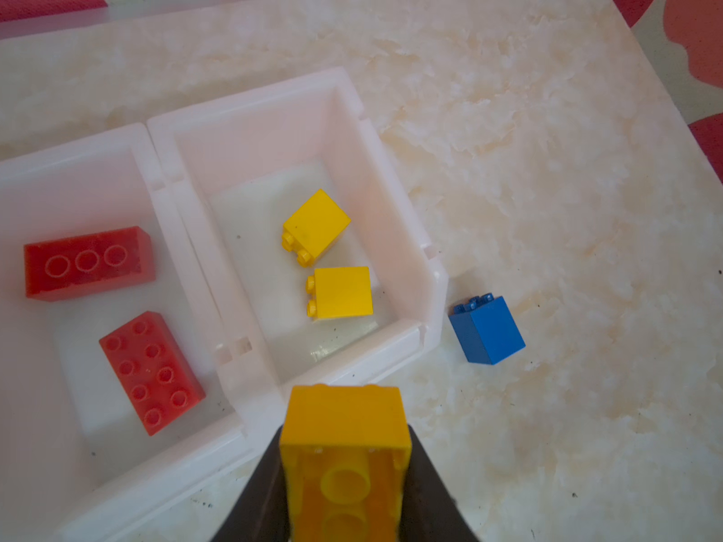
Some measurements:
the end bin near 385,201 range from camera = 7.3in.
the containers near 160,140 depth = 6.0in.
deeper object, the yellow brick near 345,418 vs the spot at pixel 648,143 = The spot at pixel 648,143.
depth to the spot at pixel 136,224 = 8.2in.
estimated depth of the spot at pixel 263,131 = 7.5in.
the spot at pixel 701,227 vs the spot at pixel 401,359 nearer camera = The spot at pixel 401,359.
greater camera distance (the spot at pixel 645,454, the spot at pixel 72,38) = The spot at pixel 645,454.
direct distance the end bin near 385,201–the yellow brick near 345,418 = 5.3in.
